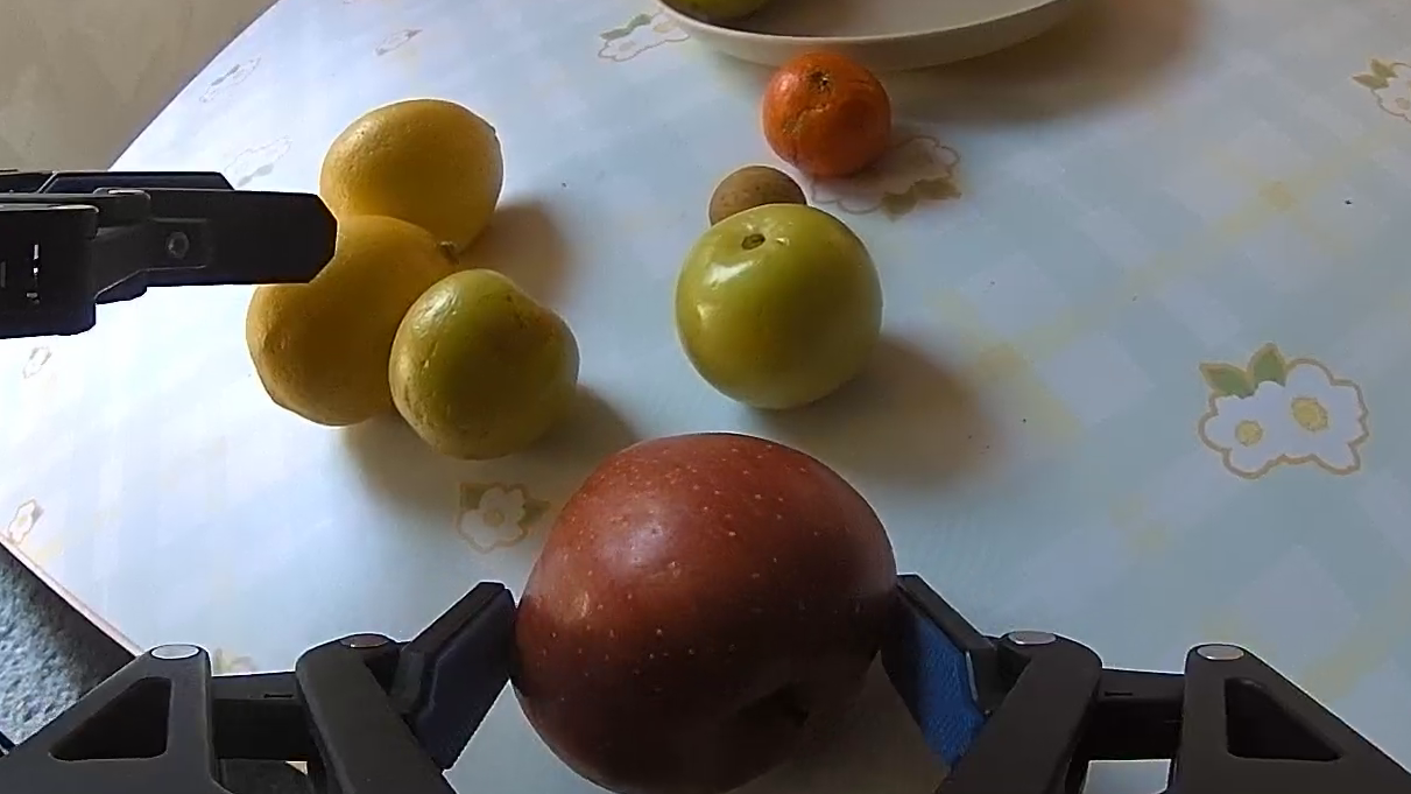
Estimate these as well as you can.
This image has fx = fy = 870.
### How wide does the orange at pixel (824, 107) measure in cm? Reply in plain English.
Around 3.8 cm across.

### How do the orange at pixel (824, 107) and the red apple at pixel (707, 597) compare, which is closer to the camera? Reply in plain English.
Closer: the red apple

